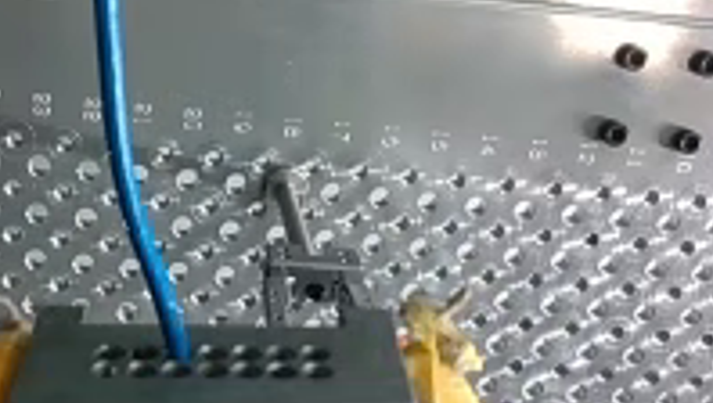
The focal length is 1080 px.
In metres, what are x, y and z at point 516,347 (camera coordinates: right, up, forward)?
(0.070, -0.064, 0.482)

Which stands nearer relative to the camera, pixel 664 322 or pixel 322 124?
pixel 322 124

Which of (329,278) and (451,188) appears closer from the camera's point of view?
(329,278)

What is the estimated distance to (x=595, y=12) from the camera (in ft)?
1.473

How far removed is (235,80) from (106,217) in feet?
0.253

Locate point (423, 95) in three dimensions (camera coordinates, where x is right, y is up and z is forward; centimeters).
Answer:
(2.6, 4.2, 44.6)

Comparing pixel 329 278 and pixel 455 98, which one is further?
pixel 455 98

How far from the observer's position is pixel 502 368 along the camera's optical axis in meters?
0.484

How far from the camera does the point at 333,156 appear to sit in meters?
0.448

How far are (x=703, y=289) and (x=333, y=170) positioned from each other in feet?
0.555

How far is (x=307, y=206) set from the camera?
452 millimetres

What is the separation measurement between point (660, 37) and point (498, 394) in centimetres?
16.1

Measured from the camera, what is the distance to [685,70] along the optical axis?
458 millimetres

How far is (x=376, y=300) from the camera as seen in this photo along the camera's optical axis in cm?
46.9

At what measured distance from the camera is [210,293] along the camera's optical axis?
1.496ft

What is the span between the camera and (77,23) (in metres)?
0.419

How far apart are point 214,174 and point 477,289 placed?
123mm
